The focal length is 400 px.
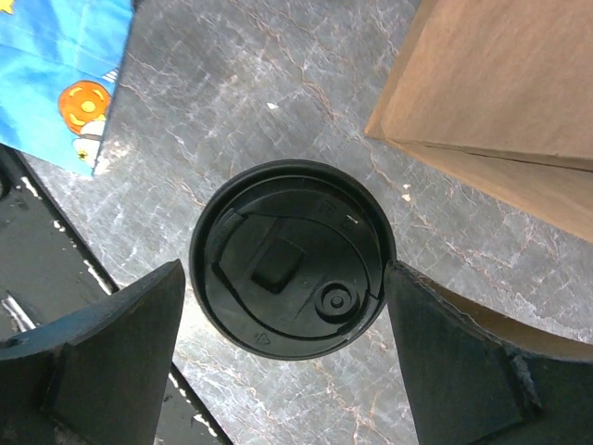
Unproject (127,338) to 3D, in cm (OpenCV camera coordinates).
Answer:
(-4.1, 2.8, 9.5)

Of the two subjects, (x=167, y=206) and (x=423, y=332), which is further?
(x=167, y=206)

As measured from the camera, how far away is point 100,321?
88mm

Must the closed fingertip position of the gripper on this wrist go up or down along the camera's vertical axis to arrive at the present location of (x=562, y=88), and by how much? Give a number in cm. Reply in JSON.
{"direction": "up", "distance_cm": 4.5}

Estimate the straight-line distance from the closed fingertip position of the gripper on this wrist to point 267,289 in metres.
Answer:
0.017

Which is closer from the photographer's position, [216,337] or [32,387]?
[32,387]

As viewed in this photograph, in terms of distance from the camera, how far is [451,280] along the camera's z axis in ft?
0.960

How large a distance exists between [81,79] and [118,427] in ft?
0.766

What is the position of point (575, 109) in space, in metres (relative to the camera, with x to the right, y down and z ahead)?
(0.054, -0.022, 0.078)

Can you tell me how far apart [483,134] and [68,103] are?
25.0 cm

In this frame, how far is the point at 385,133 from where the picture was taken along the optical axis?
0.667ft

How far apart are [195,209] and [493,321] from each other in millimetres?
221

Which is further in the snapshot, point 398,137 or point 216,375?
point 216,375

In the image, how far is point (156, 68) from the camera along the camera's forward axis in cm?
25.6

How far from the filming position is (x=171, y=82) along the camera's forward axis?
10.15 inches

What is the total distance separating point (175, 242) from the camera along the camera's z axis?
280 mm

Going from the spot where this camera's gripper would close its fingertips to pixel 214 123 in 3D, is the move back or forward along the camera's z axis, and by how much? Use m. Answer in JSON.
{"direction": "forward", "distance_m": 0.115}

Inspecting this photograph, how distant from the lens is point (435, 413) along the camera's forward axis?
100mm

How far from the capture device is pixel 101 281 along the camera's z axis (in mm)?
283

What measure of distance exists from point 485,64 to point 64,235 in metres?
0.274

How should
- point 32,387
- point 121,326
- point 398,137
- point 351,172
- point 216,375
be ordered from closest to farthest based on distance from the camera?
point 32,387 < point 121,326 < point 398,137 < point 351,172 < point 216,375

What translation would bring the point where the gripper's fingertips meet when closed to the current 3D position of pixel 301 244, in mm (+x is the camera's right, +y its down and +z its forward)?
(7, -9, 8)

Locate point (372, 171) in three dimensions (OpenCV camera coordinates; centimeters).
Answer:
(5.1, -3.5, 27.4)

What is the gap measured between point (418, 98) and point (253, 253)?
0.321ft

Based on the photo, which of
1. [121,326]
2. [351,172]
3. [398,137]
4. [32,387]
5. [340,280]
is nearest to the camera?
[32,387]

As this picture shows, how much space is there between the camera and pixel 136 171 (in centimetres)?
26.9

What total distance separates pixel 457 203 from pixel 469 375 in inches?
8.58
